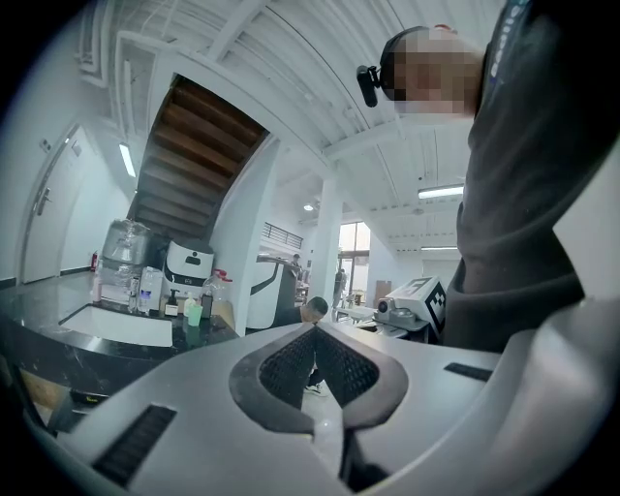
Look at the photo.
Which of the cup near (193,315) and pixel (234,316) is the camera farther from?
Pixel (234,316) is further away.
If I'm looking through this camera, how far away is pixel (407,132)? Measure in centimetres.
Approximately 109 centimetres.
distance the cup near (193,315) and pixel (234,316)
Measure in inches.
~25 inches
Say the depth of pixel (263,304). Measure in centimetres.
Somewhere near 153 centimetres.
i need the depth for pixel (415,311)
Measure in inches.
It's roughly 6 inches from the lens.
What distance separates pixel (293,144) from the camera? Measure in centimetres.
About 150 centimetres.
